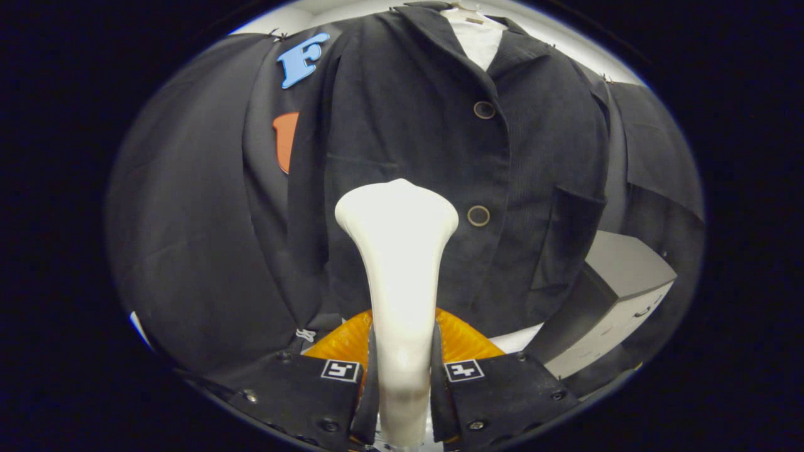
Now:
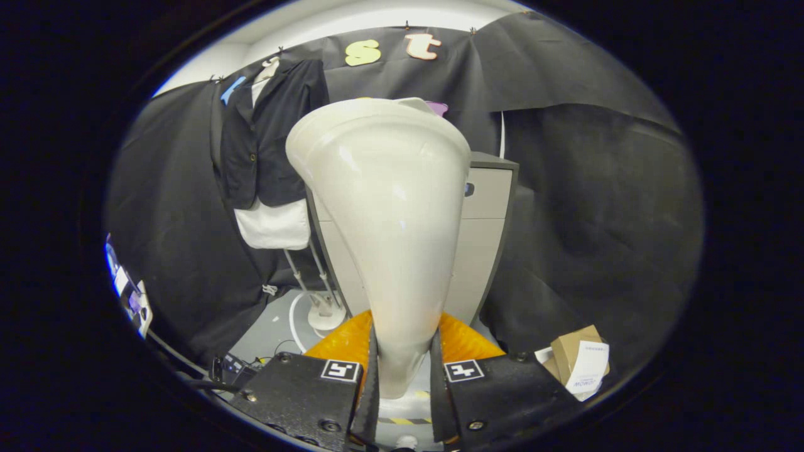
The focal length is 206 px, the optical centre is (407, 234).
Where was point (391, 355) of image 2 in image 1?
moved
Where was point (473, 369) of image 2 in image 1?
on the gripper
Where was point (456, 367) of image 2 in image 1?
on the gripper
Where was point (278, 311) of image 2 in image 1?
hidden
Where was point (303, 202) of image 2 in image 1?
hidden
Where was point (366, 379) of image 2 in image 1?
on the gripper
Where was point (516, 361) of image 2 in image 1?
on the gripper
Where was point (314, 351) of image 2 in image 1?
on the gripper
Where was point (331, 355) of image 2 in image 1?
on the gripper
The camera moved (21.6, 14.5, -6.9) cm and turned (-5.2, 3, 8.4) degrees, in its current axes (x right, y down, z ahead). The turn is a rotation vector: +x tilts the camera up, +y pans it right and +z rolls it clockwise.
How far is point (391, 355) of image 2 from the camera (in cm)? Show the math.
Same point in image 1: it moved, so can't triangulate
Depth by eye: about 9.1 cm
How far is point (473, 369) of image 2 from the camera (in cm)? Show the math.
Same point in image 1: it moves with the camera, so can't triangulate
Depth by eye: about 6.0 cm
